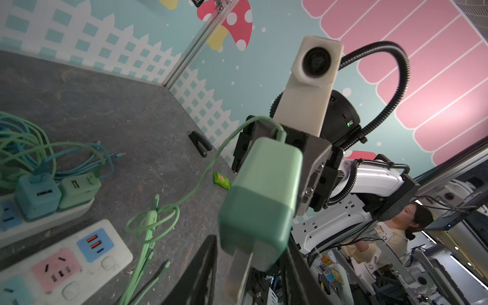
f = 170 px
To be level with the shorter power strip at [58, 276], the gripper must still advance 5.3 cm.
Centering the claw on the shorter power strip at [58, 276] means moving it 22.2 cm left and 13.0 cm down.
